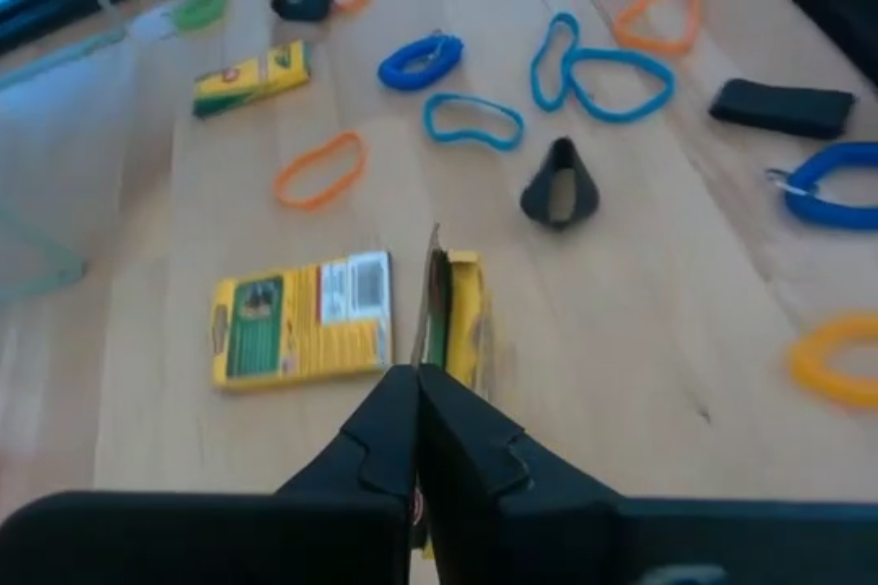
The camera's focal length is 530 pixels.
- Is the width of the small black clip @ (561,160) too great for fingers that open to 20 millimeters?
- yes
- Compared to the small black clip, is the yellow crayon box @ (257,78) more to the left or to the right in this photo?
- left
